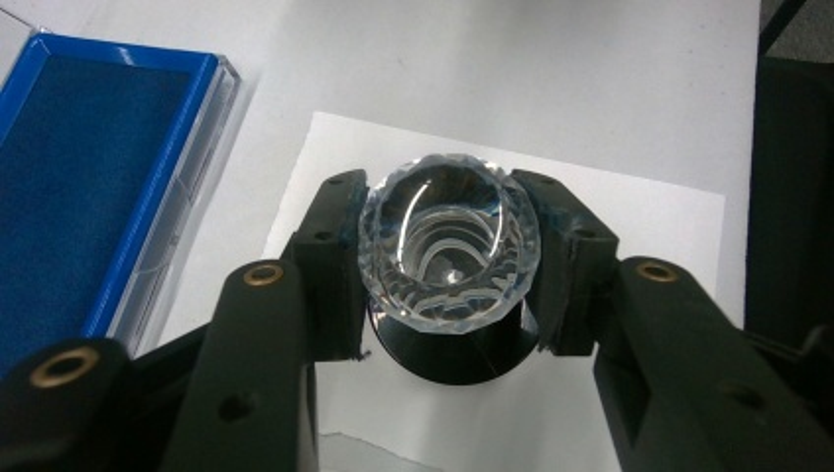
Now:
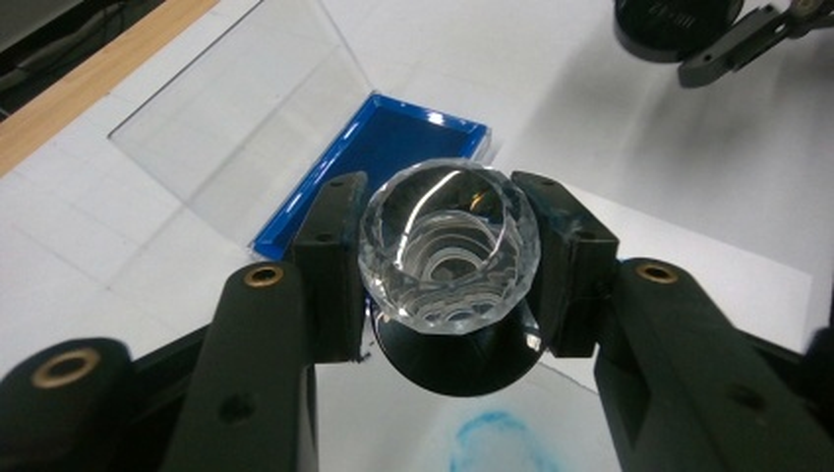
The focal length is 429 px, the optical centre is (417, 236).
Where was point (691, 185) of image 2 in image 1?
[546, 78]
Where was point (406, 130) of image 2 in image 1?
[96, 89]
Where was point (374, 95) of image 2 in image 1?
[38, 36]
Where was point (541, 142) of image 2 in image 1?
[321, 55]
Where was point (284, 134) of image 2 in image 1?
out of view
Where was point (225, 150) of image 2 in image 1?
out of view
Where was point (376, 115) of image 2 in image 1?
[51, 65]
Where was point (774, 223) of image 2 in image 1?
[668, 114]
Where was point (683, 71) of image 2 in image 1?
out of view
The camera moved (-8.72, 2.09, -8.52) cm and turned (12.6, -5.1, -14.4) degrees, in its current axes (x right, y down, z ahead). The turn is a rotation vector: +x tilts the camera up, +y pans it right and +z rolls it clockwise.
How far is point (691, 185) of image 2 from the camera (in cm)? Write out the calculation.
Match in image 1: (546, 78)
Lens distortion: small
With the camera's turn undone = (546, 78) rotated by (-12.6, 5.1, 14.4) degrees = (605, 215)
Parallax in x = 605 - 691 = -86 px
Pixels from centre = 605 - 417 = 188 px
Depth = (focal length · move right - pixels from centre · move ahead) / parallax = (429 · (-8.72) - 188 · (-8.52)) / (-86) = (-3740.88 - (-1601.76)) / (-86) = -2139.12 / (-86) = 24.9 cm
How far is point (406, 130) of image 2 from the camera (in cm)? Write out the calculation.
Match in image 1: (96, 89)
Lens distortion: small
With the camera's turn undone = (96, 89) rotated by (-12.6, 5.1, 14.4) degrees = (199, 132)
Parallax in x = 199 - 406 = -207 px
Pixels from centre = 199 - 417 = -218 px
Depth = (focal length · move right - pixels from centre · move ahead) / parallax = (429 · (-8.72) - (-218) · (-8.52)) / (-207) = (-3740.88 - 1857.36) / (-207) = -5598.24 / (-207) = 27.0 cm
